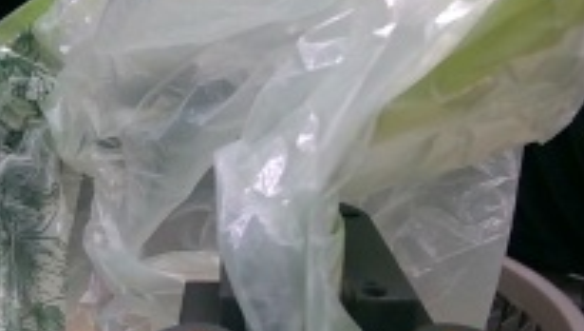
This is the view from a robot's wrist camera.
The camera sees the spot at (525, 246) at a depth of 228.5 centimeters.
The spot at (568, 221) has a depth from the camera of 216.7 centimeters.
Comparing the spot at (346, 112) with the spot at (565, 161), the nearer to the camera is the spot at (346, 112).
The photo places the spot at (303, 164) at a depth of 8.3 centimeters.
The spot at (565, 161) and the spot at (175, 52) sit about 218.0 centimeters from each other.
